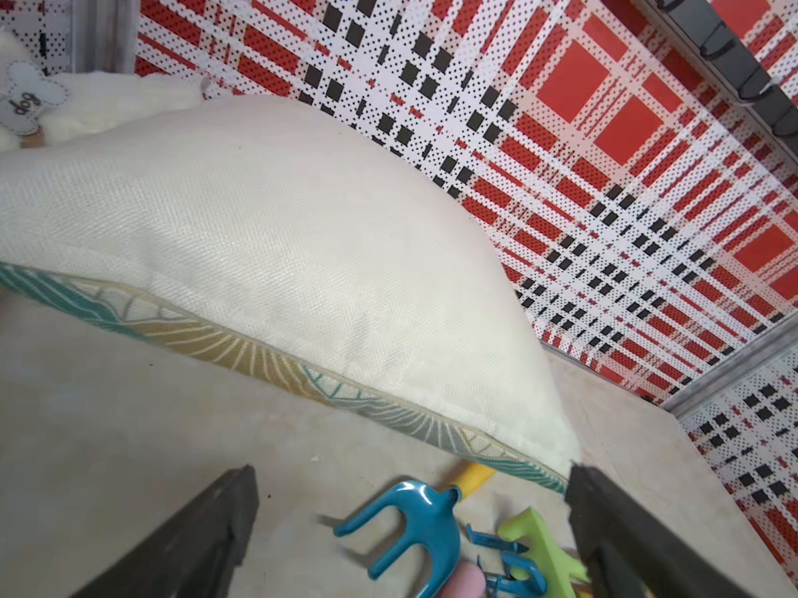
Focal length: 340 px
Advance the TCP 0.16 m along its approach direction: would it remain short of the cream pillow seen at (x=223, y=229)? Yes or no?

No.

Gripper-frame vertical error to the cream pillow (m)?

Move 0.036 m up.

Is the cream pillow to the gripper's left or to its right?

Easy: left.

